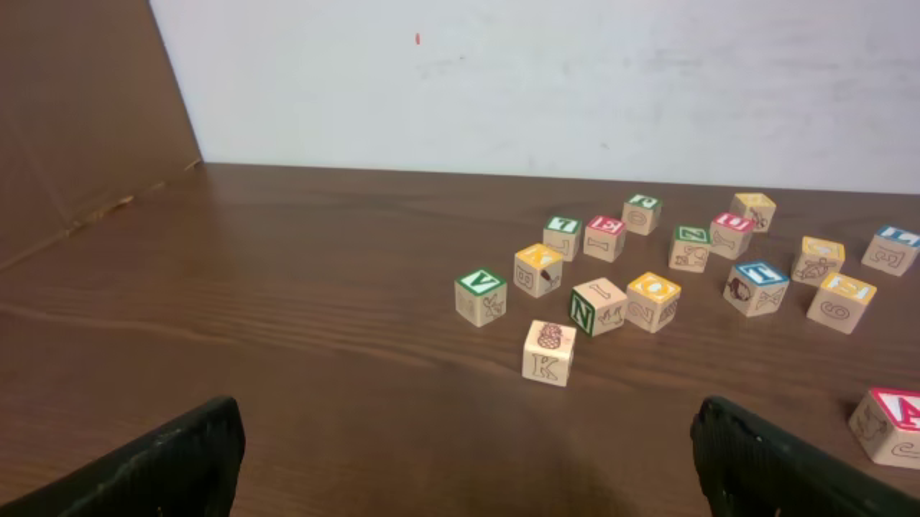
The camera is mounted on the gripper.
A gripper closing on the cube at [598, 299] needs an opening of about 1.7 inches.
